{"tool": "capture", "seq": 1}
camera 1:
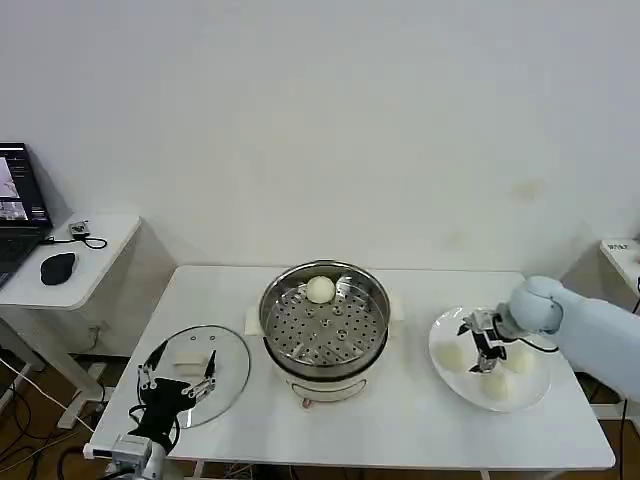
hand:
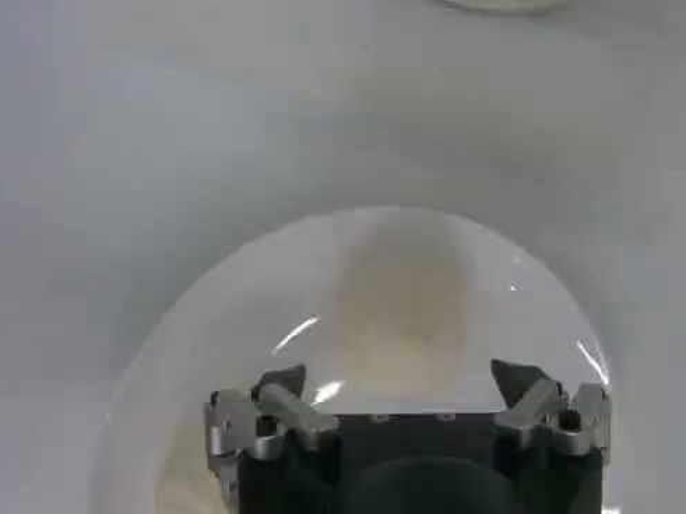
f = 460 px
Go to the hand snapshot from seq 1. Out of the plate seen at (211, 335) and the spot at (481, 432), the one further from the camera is the plate seen at (211, 335).
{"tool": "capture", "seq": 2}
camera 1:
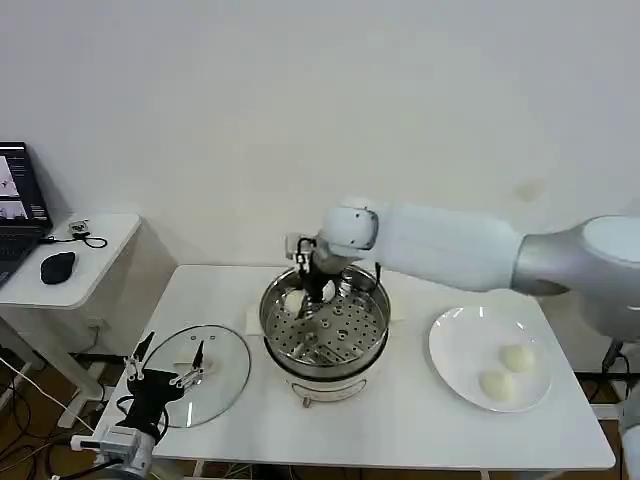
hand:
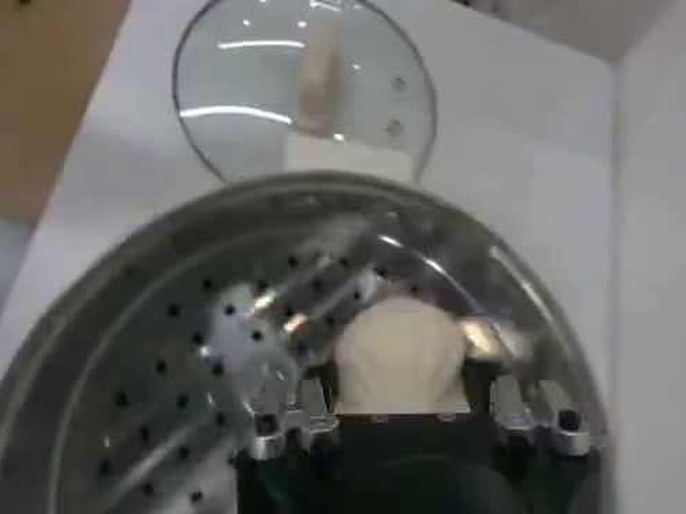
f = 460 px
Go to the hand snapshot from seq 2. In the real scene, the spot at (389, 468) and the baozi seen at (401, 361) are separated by 8 centimetres, point to point.
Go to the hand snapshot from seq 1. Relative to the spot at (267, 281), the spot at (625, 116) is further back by 6 centimetres.
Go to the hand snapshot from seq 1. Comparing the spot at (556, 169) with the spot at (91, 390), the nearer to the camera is the spot at (91, 390).
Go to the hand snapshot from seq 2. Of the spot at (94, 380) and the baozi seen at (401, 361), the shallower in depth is the baozi seen at (401, 361).
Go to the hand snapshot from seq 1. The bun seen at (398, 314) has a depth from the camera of 27 centimetres.
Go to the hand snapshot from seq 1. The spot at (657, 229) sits 31 centimetres from the camera.
